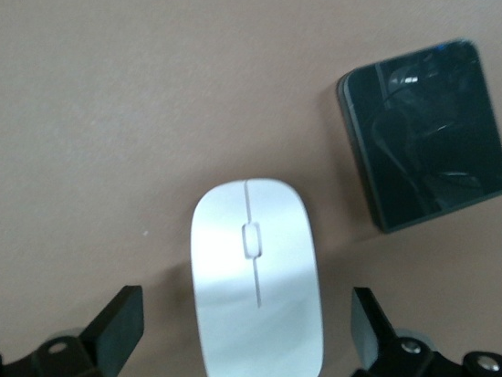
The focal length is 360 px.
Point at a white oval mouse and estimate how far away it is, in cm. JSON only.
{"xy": [252, 246], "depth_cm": 16.3}
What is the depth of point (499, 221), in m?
0.197
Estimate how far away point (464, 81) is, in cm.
17.4
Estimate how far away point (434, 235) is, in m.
0.193
